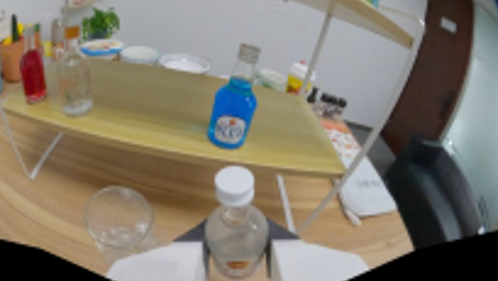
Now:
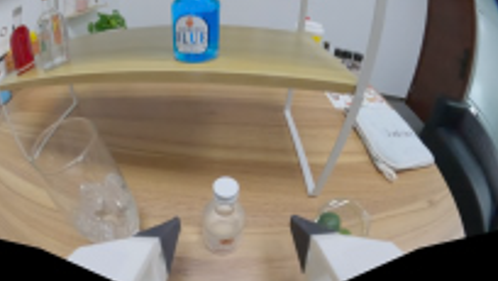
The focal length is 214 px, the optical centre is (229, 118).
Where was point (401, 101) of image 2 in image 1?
[375, 132]
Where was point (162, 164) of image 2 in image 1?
[168, 202]
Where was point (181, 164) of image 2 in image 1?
[186, 203]
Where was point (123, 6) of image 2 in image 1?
[119, 3]
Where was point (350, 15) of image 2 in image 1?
[338, 46]
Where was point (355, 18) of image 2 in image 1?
[342, 49]
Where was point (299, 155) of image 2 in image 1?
[283, 200]
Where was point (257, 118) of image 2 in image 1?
hidden
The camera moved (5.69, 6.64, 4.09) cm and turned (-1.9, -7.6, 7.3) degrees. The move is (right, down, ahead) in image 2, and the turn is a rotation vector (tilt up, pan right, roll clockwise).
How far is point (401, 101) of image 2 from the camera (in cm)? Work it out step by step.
Match in image 1: (375, 132)
Lens distortion: too large to triangulate
Estimated depth: about 218.8 cm
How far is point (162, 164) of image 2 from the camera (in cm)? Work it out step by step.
Match in image 1: (168, 202)
Lens distortion: too large to triangulate
Estimated depth: about 28.5 cm
